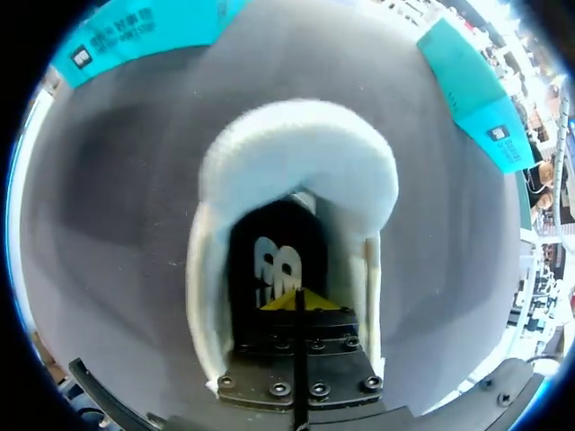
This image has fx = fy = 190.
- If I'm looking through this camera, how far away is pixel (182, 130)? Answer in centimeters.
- 13.4 centimeters
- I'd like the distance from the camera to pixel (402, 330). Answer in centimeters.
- 17.2 centimeters
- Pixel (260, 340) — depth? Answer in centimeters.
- 6.4 centimeters
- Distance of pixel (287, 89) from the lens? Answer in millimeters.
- 159 millimeters
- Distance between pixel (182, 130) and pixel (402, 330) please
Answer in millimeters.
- 314 millimeters
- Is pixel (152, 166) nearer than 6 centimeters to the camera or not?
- nope
